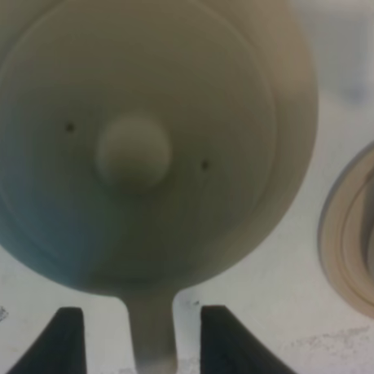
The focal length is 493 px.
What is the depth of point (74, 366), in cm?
10.8
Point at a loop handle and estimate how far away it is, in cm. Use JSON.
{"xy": [151, 347], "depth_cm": 12.0}
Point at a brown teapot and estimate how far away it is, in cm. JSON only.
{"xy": [133, 155], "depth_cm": 9.4}
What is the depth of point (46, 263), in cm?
11.0
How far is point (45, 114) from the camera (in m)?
0.095
